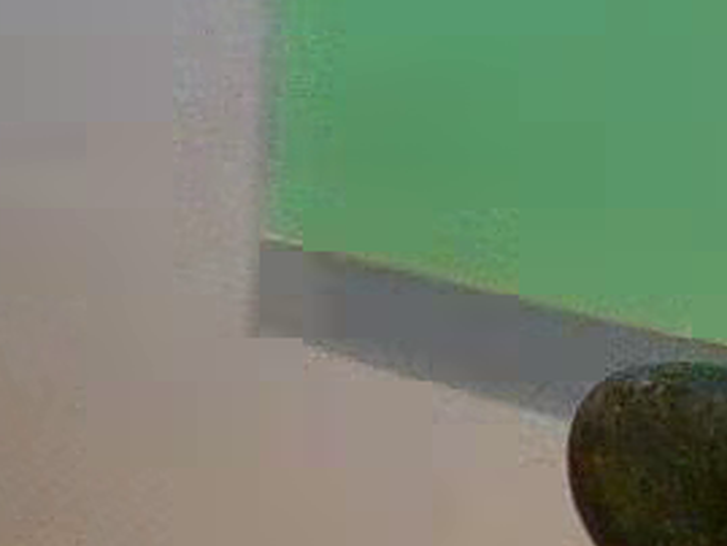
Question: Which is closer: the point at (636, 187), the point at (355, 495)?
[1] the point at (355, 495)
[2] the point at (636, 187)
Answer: 2

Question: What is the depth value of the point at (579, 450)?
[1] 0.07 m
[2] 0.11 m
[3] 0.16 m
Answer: 2

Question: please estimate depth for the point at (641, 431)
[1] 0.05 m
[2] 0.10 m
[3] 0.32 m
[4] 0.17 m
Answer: 2

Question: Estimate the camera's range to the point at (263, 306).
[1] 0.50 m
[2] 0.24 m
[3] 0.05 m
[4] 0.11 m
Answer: 1

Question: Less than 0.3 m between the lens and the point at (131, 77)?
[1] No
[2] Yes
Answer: 1

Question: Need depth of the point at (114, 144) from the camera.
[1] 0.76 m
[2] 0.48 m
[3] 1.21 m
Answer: 2

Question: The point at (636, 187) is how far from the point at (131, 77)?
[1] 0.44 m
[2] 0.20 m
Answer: 2

